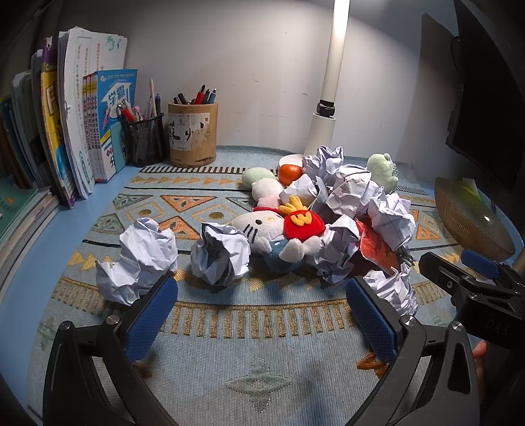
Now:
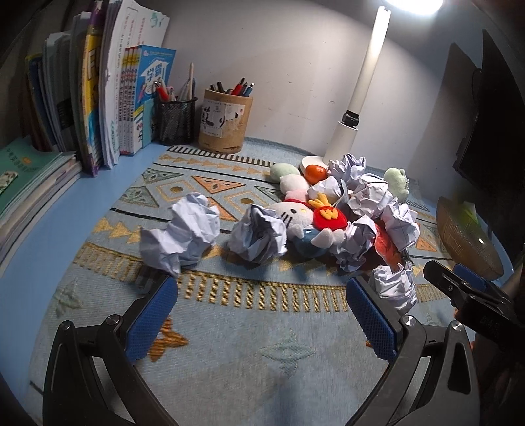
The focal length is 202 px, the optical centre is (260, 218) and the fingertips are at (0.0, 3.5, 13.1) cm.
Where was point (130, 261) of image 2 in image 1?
[98, 292]
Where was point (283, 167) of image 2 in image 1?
[254, 172]
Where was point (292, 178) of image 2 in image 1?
[264, 182]
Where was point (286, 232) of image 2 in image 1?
[250, 248]
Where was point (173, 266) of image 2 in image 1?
[126, 298]
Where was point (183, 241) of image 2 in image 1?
[134, 271]
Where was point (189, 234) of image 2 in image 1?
[137, 264]
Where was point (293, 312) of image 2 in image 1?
[264, 338]
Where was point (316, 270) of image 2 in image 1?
[294, 285]
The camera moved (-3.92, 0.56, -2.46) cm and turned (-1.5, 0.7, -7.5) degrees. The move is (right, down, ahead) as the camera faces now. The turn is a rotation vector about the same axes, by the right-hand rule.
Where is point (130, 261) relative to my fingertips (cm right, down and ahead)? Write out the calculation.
Same point in image 1: (98, 292)
Lens distortion: too large to triangulate
Depth ≈ 16.1 cm
Right of the camera ≈ -12.4 cm
Down from the camera ≈ 4.1 cm
From the fingertips = (right, down, depth) − fingertips = (-12.4, 4.1, 16.1) − (0.0, 3.5, 13.1) = (-12.4, 0.6, 3.0) cm
Is that point where the fingertips would close? no
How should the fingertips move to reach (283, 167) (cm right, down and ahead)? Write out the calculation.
Same point in image 1: (254, 172)
Lens distortion: small
Without the rotation = (254, 172) rotated by (1.5, -0.7, 7.5) degrees = (258, 166)
Parallax in x = 258 − 283 = -25 px
Pixels from centre = 258 − 260 = -2 px
Depth = (focal length × move right − pixels from centre × move ahead) / parallax = (202 × (-3.92) − (-2) × (-2.46)) / (-25) = (-791.84 − 4.92) / (-25) = -796.76 / (-25) = 31.9 cm
Right of the camera ≈ 3.7 cm
Down from the camera ≈ -8.3 cm
From the fingertips = (right, down, depth) − fingertips = (3.7, -8.3, 31.9) − (0.0, 3.5, 13.1) = (3.7, -11.8, 18.8) cm
Is that point where the fingertips would close? no
